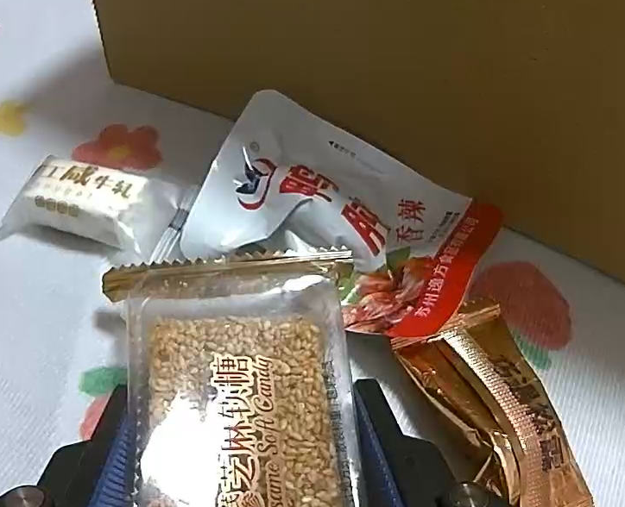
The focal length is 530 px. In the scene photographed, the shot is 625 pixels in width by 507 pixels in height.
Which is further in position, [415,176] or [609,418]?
[415,176]

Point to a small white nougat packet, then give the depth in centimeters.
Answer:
(86, 201), 14.7 centimeters

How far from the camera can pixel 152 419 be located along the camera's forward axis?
4.04 inches

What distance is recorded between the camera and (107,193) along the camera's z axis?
15.0cm

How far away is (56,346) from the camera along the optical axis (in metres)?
0.131

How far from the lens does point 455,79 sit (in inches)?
5.61

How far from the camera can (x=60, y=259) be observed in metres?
0.151

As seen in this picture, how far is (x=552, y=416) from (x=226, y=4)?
0.505 ft

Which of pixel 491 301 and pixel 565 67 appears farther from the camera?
pixel 491 301

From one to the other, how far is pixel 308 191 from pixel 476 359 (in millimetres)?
66

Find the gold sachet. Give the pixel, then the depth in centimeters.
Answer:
(492, 409), 11.5 centimeters

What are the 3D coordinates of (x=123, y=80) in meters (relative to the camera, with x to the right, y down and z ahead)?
(-0.081, -0.076, 0.212)

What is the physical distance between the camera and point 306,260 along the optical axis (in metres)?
0.128

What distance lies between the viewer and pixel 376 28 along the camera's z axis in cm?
14.2

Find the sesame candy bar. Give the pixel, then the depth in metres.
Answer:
(250, 453), 0.099 metres

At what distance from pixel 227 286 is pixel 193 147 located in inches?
3.29

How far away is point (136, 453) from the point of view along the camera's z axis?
0.097 metres

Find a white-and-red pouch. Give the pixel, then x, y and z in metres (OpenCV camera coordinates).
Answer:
[328,218], at (0.004, -0.010, 0.148)

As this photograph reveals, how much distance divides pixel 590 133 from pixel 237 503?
0.128 meters

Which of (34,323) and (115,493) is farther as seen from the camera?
(34,323)

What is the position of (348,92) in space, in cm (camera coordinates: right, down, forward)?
(1.2, -5.1, 16.5)
